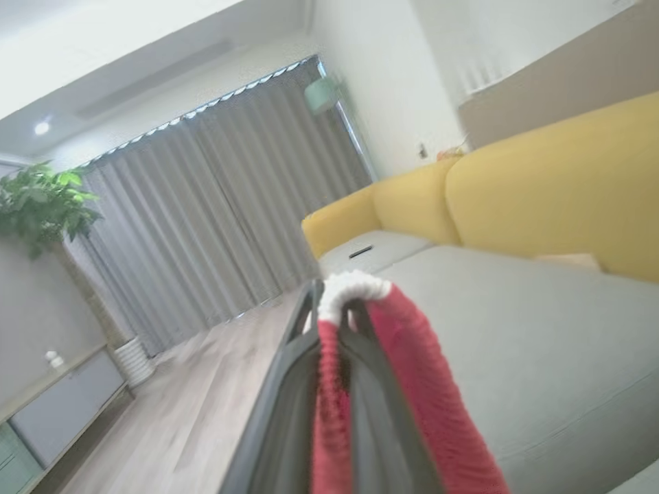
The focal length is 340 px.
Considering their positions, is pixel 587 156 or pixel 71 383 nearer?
pixel 587 156

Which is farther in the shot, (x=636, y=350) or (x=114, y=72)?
(x=114, y=72)

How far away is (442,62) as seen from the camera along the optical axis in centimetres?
168.5

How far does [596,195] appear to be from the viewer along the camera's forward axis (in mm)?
781

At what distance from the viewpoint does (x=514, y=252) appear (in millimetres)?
1202

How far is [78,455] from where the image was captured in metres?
1.963

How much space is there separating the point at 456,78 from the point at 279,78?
240.2 cm

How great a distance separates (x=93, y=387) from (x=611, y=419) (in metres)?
2.749

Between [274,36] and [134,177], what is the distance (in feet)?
6.623

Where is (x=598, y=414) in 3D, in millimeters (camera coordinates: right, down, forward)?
(400, 248, 473)

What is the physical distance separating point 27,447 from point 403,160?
2921 mm

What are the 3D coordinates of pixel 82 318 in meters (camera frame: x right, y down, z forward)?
(-2.242, 0.644, 2.944)

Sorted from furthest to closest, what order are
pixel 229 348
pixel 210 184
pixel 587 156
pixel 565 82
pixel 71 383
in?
pixel 210 184, pixel 229 348, pixel 71 383, pixel 565 82, pixel 587 156

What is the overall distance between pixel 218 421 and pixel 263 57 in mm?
3381

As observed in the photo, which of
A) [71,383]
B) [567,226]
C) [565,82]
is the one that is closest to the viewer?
[567,226]

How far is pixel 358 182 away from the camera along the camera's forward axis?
376.9 cm

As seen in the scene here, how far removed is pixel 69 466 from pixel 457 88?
307.7 cm

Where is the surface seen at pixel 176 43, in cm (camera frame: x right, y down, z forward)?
(-127.6, -170.5, 280.6)

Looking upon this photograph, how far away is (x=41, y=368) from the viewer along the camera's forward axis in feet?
7.493

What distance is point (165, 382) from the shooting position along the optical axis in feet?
8.528

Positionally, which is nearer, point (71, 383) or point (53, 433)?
point (53, 433)

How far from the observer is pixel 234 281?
3.681 m

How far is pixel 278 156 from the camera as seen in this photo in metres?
3.630
